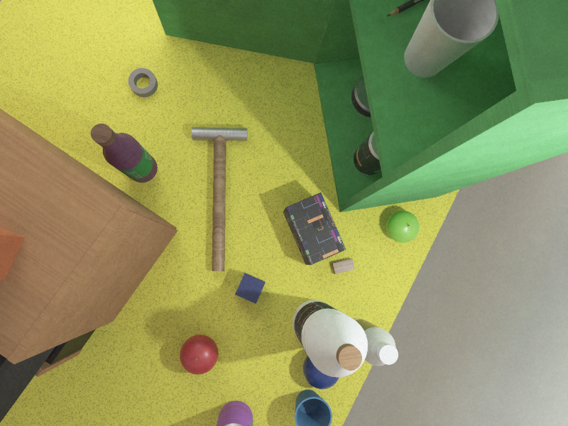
depth at the block @ (250, 287) - 78.7 cm
the box @ (314, 229) observed depth - 77.2 cm
the bottle @ (378, 344) observed depth - 67.4 cm
distance from camera to the surface at (495, 77) - 58.6 cm
spatial distance the box @ (314, 229) to the surface at (429, 212) - 27.3 cm
